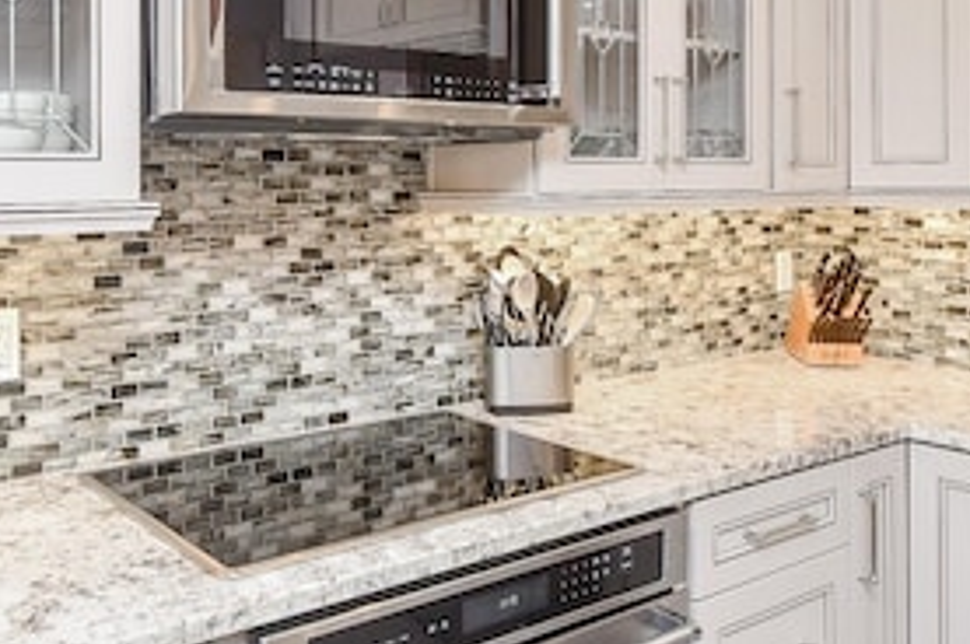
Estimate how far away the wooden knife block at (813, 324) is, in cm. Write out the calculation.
Edge pixels: (811, 281), (811, 367)
True span ≈ 21.5 cm
Apparent span = 367 − 281 = 86 px
Focal length ≈ 1070 px
Depth = focal length × true span / apparent span = 1070 × 21.5 / 86 = 267.5 cm
